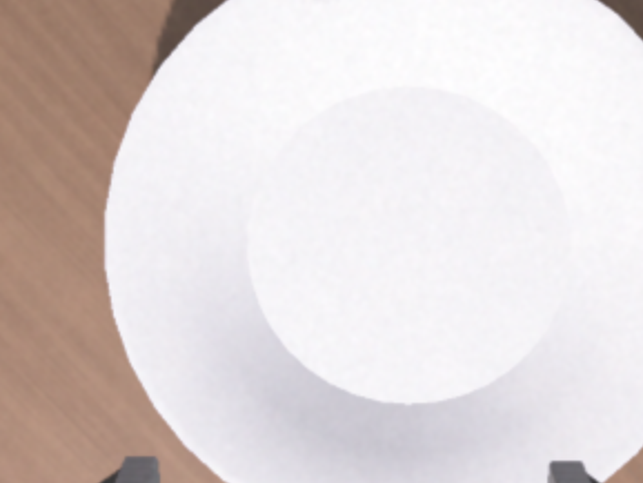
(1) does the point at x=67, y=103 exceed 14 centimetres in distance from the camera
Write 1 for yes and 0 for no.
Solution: 1
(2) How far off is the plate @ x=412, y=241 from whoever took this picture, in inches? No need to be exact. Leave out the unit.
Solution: 10
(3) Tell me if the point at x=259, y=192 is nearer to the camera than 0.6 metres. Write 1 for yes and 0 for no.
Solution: 1
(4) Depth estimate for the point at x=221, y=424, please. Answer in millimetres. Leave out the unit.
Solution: 257
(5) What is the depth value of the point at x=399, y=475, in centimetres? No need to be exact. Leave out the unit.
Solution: 26
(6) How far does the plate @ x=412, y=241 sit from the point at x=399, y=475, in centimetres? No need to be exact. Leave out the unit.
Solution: 6
